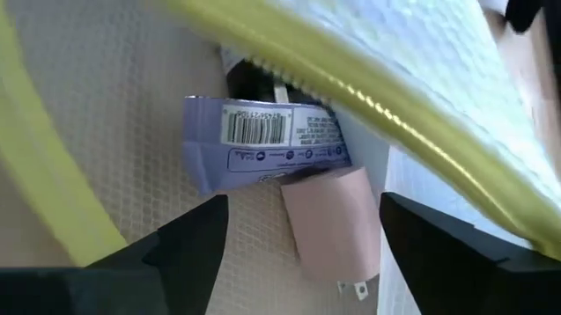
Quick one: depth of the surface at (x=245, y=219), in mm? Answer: 133
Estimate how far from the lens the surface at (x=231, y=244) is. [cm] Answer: 12.8
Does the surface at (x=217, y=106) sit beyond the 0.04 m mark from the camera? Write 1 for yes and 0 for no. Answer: 1
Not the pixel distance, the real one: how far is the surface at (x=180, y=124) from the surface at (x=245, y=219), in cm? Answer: 5.2
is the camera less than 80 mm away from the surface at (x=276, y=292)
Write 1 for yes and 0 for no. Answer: 0
